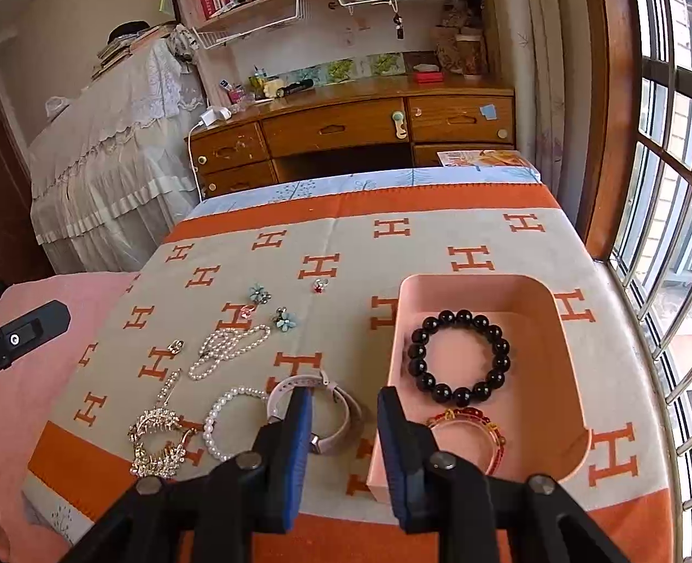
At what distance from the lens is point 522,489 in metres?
0.06

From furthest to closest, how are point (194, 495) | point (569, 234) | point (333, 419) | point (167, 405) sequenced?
point (569, 234) → point (167, 405) → point (333, 419) → point (194, 495)

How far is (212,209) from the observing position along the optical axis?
0.62 meters

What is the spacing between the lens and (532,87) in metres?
0.75

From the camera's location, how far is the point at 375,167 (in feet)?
3.73

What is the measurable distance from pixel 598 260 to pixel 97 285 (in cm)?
149.4

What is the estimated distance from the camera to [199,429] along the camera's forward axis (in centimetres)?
25.5

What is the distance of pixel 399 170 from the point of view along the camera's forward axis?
57.0 centimetres

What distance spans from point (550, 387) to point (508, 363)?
0.132 feet

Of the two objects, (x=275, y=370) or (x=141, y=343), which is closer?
(x=275, y=370)

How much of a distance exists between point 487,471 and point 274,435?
0.17 metres

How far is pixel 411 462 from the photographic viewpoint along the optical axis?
7.4 centimetres

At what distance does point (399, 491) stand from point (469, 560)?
2.9 cm

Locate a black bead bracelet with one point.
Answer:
(459, 357)

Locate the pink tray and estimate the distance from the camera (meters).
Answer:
(569, 370), 0.182 meters

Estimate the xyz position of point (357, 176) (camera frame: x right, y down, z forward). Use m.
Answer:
(0.021, -0.188, 0.582)

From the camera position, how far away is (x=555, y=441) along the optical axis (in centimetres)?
17.9

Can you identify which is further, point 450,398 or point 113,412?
point 113,412

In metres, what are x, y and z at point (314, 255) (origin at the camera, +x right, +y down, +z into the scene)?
(-0.039, -0.033, 0.415)
